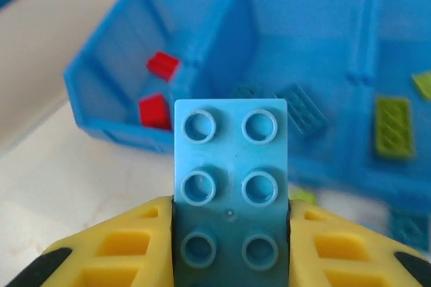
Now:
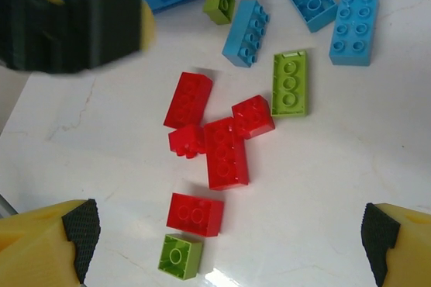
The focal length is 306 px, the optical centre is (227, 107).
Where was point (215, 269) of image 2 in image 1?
out of view
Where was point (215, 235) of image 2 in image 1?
out of view
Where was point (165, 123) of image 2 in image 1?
out of view
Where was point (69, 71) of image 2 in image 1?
moved
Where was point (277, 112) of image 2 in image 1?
out of view
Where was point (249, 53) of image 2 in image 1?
out of view
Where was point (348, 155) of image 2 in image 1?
out of view
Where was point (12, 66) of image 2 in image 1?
moved
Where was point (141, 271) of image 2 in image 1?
out of view
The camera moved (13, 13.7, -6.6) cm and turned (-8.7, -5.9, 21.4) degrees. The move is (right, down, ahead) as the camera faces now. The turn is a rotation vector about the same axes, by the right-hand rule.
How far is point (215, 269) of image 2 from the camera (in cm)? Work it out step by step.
Same point in image 1: out of view, so can't triangulate
Depth by eye ≈ 27.6 cm
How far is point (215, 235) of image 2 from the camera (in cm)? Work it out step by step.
Same point in image 1: out of view, so can't triangulate
Depth by eye ≈ 27.7 cm
